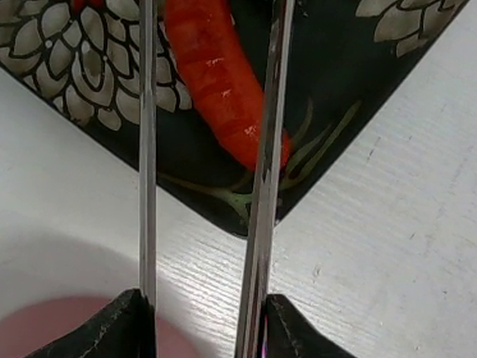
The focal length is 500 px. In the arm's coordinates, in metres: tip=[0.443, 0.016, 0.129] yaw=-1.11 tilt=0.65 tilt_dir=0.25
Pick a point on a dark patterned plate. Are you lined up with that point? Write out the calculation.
Dark patterned plate: pixel (45, 3)
Going straight down, the gripper lands at: (179, 225)
Gap right in the picture: about -0.055 m
Gap up in the picture: about 0.102 m
Picture right, in the arm's axes = (cos(yaw), sin(yaw)) = (cos(-1.11), sin(-1.11)) = (0.445, -0.896)
Picture up, in the arm's axes = (-sin(yaw), cos(yaw)) = (0.896, 0.445)
Move = gap right * picture right + gap up * picture up = -0.055 * (0.445, -0.896) + 0.102 * (0.896, 0.445) = (0.067, 0.095) m
Goal = tip + move = (0.443, 0.016) + (0.067, 0.095) = (0.510, 0.111) m
Length of the move = sqrt(0.067^2 + 0.095^2) = 0.116 m
Lined up (within 0.02 m)? 0.116 >= 0.02, so no
